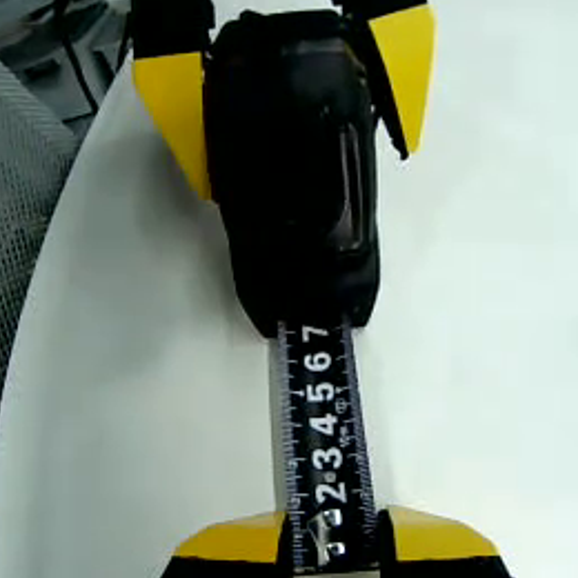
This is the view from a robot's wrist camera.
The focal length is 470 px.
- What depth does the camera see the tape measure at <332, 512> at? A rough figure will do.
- 5in
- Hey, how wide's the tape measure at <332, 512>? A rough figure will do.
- 1in
